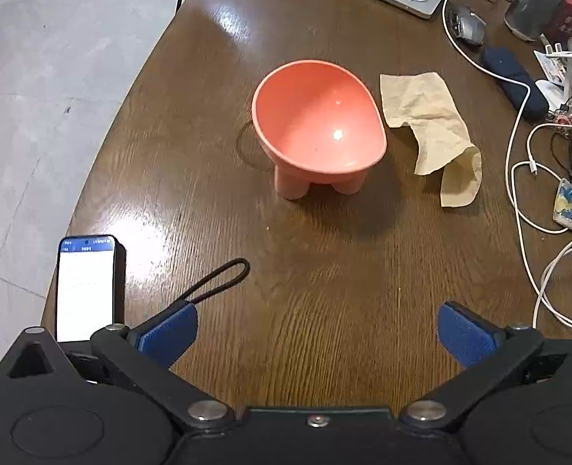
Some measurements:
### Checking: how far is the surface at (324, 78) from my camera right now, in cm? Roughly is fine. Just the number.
37

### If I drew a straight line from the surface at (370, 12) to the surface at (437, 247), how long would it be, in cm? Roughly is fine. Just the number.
43

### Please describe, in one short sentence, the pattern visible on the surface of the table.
The table has a brown wood-grain pattern.

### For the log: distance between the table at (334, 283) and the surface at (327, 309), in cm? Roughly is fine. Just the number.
3

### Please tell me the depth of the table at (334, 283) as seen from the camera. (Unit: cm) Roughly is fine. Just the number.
38

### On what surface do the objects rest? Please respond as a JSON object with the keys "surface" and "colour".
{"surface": "table", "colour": "brown"}

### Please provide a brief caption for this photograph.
Gripper facing a coral-coloured bowl

